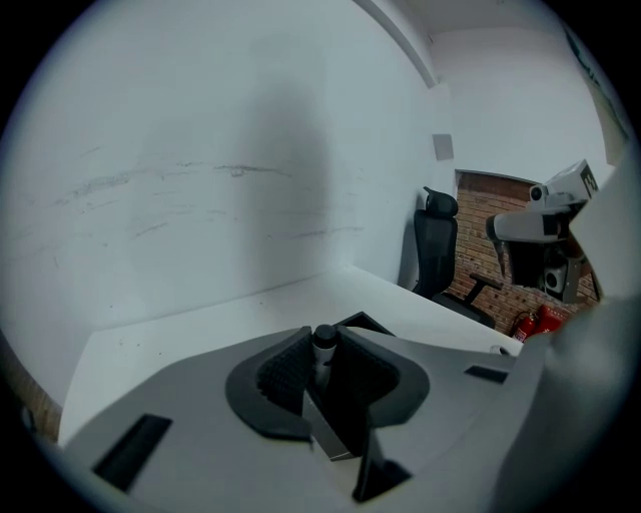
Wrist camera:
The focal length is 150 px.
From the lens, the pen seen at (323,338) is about 94 millimetres away.
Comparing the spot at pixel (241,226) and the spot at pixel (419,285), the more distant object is the spot at pixel (419,285).
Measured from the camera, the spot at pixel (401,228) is 752 millimetres away.
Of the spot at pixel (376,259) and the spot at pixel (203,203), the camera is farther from the spot at pixel (376,259).
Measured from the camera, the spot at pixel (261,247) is 325 millimetres away.
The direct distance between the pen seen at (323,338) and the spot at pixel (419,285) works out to 872 millimetres.
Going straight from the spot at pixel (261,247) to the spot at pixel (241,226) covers 64 millimetres.
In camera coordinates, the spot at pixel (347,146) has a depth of 388 millimetres.
